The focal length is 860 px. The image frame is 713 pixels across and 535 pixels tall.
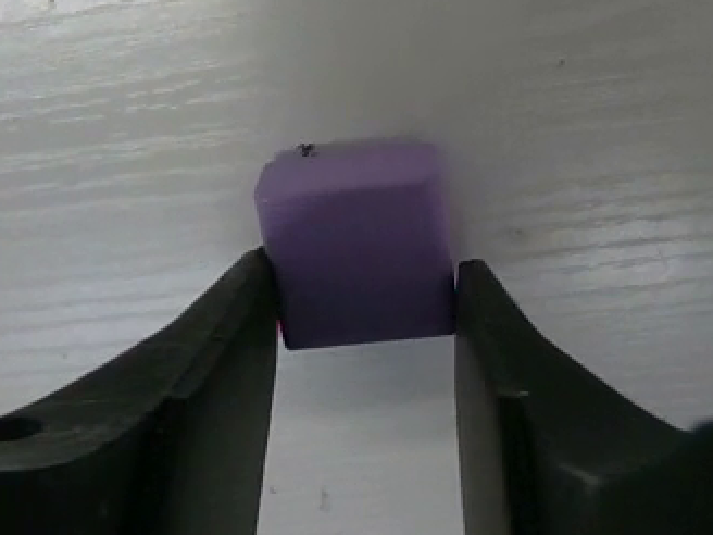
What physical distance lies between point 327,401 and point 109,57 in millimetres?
76

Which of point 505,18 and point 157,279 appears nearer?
point 505,18

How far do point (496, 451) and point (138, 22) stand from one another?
3.69 inches

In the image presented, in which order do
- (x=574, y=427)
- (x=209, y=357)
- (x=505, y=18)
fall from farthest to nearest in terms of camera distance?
(x=505, y=18), (x=209, y=357), (x=574, y=427)

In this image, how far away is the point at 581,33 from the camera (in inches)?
5.25

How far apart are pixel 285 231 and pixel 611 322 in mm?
66

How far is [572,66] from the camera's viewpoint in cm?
13.6

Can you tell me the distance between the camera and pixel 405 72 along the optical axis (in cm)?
13.8

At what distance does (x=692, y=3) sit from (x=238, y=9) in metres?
0.07

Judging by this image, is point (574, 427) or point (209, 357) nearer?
point (574, 427)

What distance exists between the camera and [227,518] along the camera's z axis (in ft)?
0.34

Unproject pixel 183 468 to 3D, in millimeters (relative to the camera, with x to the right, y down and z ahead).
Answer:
(-16, 19, 84)

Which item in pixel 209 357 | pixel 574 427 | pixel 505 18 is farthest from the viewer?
pixel 505 18

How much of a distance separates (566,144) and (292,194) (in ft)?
0.16

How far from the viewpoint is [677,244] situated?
15.1 centimetres

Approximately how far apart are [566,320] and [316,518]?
68 millimetres

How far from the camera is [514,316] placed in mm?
113

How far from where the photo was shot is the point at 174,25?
0.445 feet

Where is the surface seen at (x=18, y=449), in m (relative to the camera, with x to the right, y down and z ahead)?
(-0.026, 0.014, 0.069)

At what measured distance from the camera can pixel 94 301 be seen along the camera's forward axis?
0.16 m

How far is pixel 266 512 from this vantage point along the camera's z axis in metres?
0.18

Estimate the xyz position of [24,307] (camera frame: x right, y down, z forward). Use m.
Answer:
(-0.061, 0.007, 0.163)
